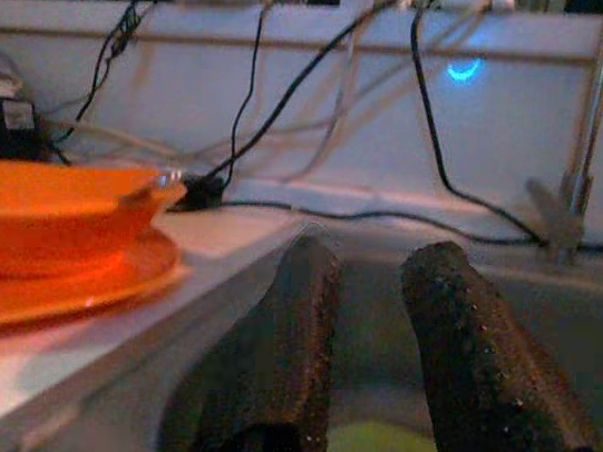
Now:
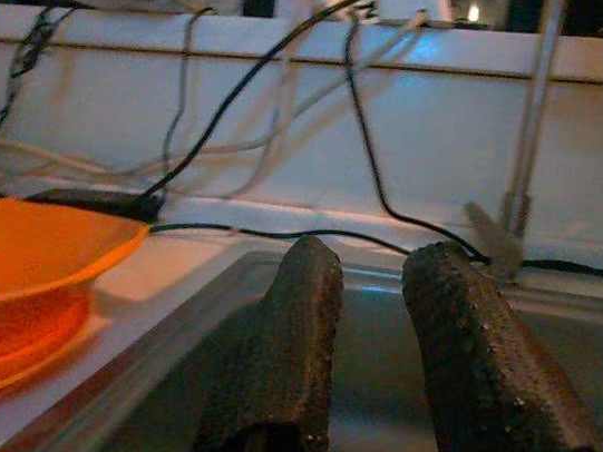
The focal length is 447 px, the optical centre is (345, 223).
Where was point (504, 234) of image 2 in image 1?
[563, 215]
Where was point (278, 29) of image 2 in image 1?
[343, 18]
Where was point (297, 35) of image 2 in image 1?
[361, 22]
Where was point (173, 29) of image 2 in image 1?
[245, 19]
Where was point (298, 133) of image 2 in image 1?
[359, 116]
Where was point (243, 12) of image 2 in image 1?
[309, 5]
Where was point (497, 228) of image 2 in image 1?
[556, 209]
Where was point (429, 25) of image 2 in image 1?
[491, 11]
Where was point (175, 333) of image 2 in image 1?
[252, 287]
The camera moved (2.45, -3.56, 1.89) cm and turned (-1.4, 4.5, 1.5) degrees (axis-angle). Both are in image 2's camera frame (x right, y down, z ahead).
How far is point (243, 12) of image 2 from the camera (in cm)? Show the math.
In image 1: (309, 5)
Lens distortion: small
With the camera's turn undone = (309, 5) rotated by (1.4, -4.5, -1.5) degrees = (267, -9)
Disparity in x = 267 - 243 = 24 px
Pixels from centre = 267 - 345 = -78 px
Depth = (focal length · move right - pixels from centre · move ahead) / disparity = (447 · 2.45 - (-78) · 1.89) / 24 = (1095.15 - (-147.42)) / 24 = 1242.57 / 24 = 51.8 cm
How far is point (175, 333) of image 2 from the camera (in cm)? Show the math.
In image 1: (252, 287)
Lens distortion: small
With the camera's turn undone = (252, 287) rotated by (1.4, -4.5, -1.5) degrees = (217, 280)
Disparity in y = 280 - 333 = -53 px
Pixels from centre = 280 - 223 = 57 px
Depth = (focal length · move down - pixels from centre · move ahead) / disparity = (447 · (-3.56) - 57 · 1.89) / (-53) = (-1591.32 - 107.73) / (-53) = -1699.05 / (-53) = 32.1 cm
